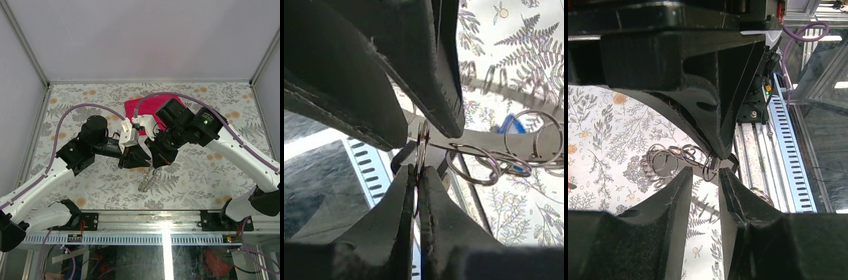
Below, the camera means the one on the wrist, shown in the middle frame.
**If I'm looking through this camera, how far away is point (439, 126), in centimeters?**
Measured from the camera, point (439, 126) is 12.1 cm away.

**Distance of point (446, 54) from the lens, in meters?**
The distance from the camera to point (446, 54) is 0.117 m.

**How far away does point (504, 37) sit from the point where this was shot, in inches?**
Measured from the camera, point (504, 37) is 14.8 in away.

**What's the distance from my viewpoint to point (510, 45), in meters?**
The z-distance from the camera to point (510, 45) is 0.376 m.

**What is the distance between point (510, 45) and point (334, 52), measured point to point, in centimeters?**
Between point (510, 45) and point (334, 52), the distance is 29.7 cm.

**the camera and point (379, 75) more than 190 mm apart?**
No.

